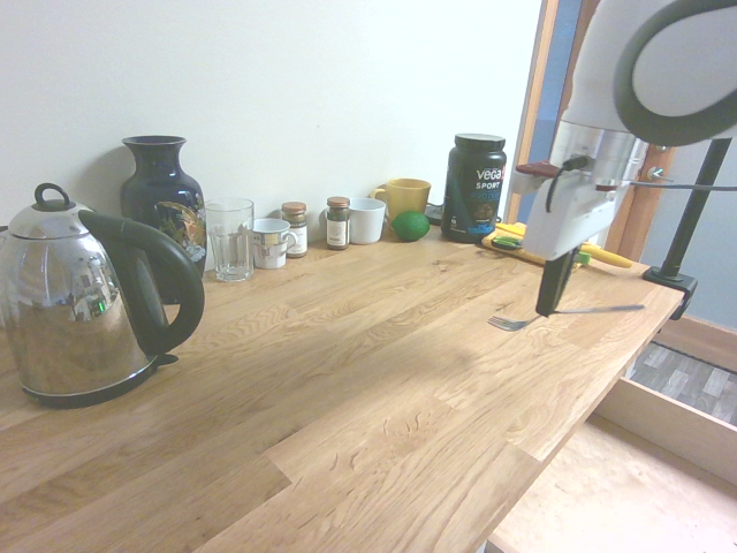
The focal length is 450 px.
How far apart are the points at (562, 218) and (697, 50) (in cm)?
16.4
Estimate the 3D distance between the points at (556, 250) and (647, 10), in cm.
22.2
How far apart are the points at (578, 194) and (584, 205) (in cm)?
4.5
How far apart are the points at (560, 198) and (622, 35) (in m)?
0.15
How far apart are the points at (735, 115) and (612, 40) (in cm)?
15.2
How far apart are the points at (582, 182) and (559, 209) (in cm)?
3.6
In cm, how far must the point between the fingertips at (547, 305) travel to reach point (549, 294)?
2.3
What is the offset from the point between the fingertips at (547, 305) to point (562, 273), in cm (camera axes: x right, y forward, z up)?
0.2, -4.0, 4.0
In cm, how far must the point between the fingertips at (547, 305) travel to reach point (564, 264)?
6.9
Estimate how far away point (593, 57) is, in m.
0.43
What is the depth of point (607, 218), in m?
0.55
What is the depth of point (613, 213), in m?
0.56
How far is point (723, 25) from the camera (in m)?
0.29
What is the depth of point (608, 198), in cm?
53.1
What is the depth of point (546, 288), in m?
0.55
